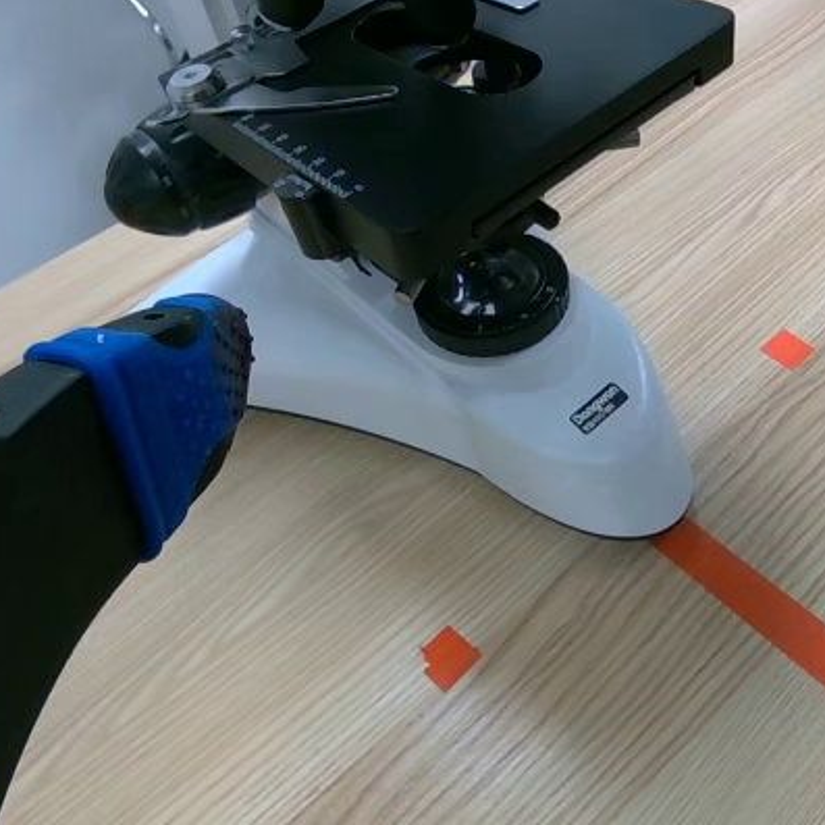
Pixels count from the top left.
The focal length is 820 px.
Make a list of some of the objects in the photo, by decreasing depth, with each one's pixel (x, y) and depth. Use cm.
1. orange tape square: [786, 348]; 39.8 cm
2. orange tape square: [447, 655]; 31.5 cm

